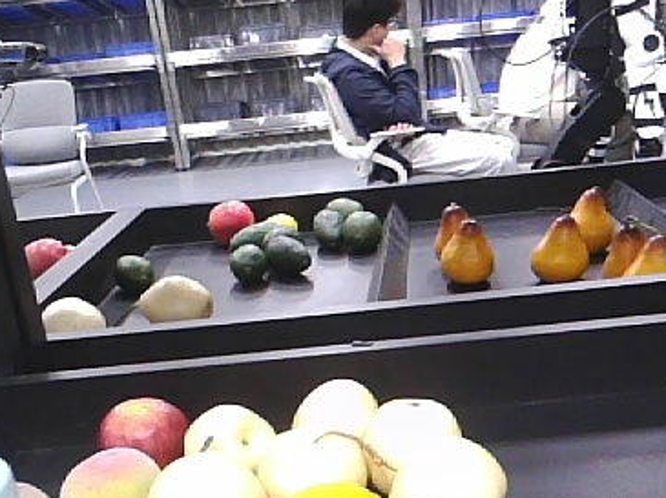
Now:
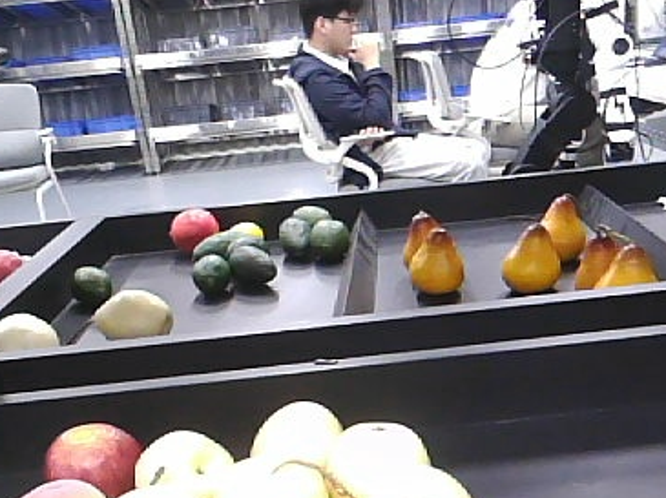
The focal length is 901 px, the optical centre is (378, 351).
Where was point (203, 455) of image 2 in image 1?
[247, 427]
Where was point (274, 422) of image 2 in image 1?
[314, 398]
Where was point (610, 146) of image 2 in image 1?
[639, 142]
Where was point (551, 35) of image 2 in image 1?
[582, 32]
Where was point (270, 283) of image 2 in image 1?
[305, 272]
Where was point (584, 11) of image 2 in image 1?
[615, 8]
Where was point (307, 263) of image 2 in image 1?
[340, 253]
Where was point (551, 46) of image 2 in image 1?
[582, 43]
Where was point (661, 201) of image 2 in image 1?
out of view
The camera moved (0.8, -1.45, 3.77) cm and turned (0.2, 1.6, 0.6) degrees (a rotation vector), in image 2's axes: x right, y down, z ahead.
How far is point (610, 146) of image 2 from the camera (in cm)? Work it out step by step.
Match in image 1: (639, 142)
Lens distortion: small
Corrected for the turn = (639, 142) rotated by (-0.2, -1.6, -0.6) degrees = (610, 144)
Parallax in y = 144 - 146 = -2 px, too small to triangulate
Depth ≈ 232.0 cm
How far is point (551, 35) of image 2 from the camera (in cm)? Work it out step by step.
Match in image 1: (582, 32)
Lens distortion: small
Corrected for the turn = (582, 32) rotated by (-0.2, -1.6, -0.6) degrees = (552, 35)
Parallax in x = 552 - 551 = 1 px, too small to triangulate
Depth ≈ 237.3 cm
